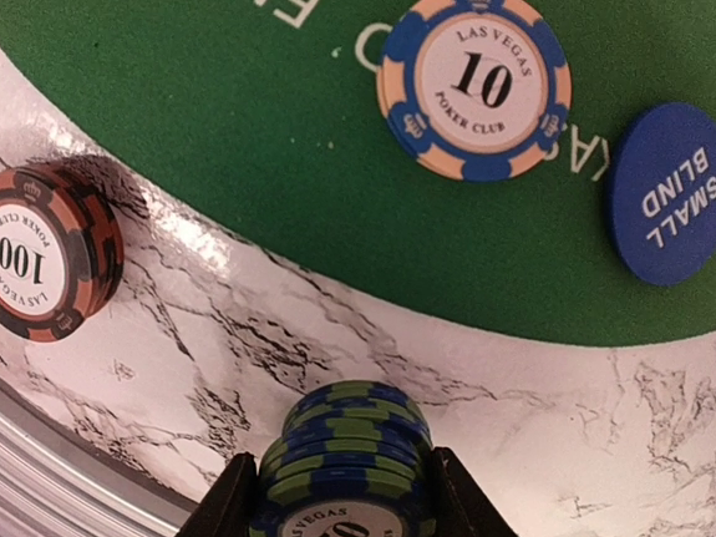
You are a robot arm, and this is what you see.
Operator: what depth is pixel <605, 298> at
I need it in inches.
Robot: around 4.0 in
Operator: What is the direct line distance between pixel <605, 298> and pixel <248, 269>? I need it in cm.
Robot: around 9.1 cm
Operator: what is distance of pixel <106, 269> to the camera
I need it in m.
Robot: around 0.082 m
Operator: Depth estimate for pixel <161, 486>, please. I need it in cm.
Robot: around 11.8 cm
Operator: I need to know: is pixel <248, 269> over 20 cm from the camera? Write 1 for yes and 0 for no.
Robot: 0
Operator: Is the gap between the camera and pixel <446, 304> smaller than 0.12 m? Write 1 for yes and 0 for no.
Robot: 1
